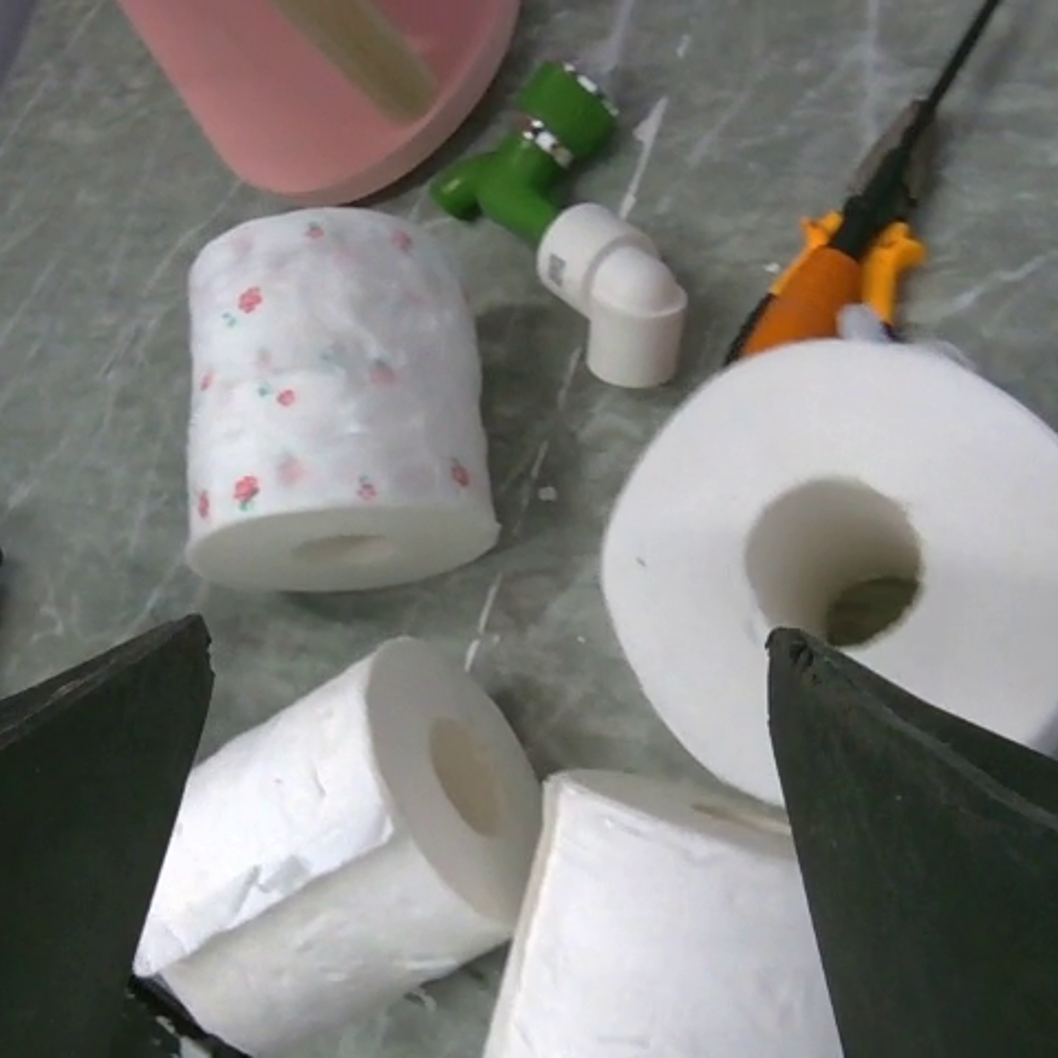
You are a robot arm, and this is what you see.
Q1. Does the rose-dotted paper towel roll near (340, 505) span more than 0.04 metres in width? Reply YES or NO.
A1. YES.

Q2. Which direction, right or left, gets the plain embossed roll near (666, 968) over to the rose-dotted paper towel roll near (340, 505)?
A2. left

Q3. To reach the rose-dotted paper towel roll near (340, 505), which vertical direction in the picture must the plain embossed roll near (666, 968) travel?
A3. up

